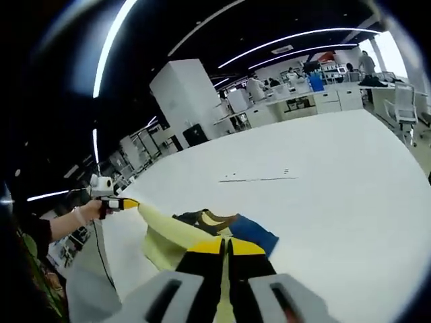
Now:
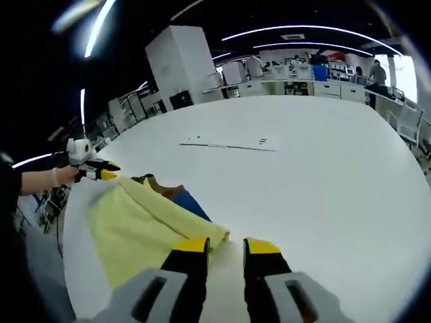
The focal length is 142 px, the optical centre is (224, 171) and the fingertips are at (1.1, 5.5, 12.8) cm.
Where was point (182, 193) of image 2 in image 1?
[241, 219]
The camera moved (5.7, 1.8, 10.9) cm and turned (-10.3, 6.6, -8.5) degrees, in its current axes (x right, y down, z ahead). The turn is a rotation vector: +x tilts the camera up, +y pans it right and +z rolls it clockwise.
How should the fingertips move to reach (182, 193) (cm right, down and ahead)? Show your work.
Same point in image 1: (241, 219)
Lens distortion: small
Corrected for the turn = (241, 219) rotated by (10.3, -6.6, 8.5) degrees = (219, 193)
Shift in x = 219 - 182 = 37 px
Pixels from centre = 219 - 224 = -5 px
Depth = (focal length × move right - pixels from centre × move ahead) / shift = (142 × 5.7 - (-5) × 10.9) / 37 = (809.4 - (-54.5)) / 37 = 863.9 / 37 = 23.3 cm
Right of the camera ≈ -7.2 cm
Down from the camera ≈ 3.8 cm
From the fingertips = (right, down, depth) - fingertips = (-7.2, 3.8, 23.3) - (1.1, 5.5, 12.8) = (-8.3, -1.7, 10.5) cm
Between the fingers? no
